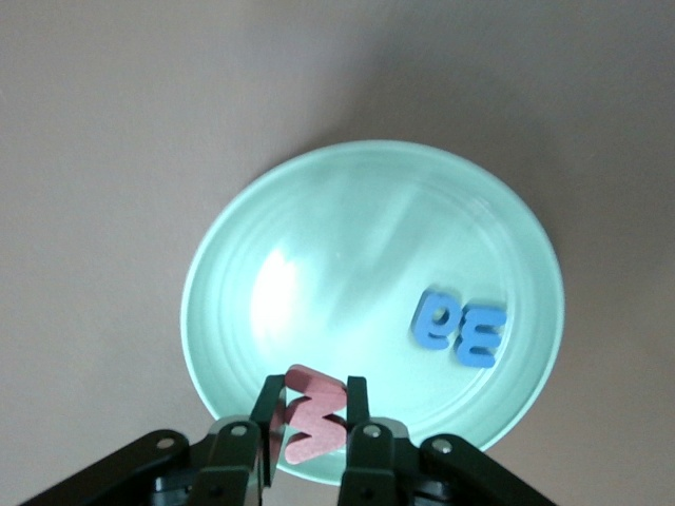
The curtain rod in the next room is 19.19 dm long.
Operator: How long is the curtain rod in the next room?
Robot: 19.19 dm
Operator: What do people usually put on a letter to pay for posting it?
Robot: A postage stamp
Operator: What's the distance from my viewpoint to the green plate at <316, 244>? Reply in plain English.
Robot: Close to 222 millimetres.
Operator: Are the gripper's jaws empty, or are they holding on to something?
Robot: Holding something
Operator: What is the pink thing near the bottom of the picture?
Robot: A toy letter or number
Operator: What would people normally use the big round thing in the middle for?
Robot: It is normally used for serving or holding food.
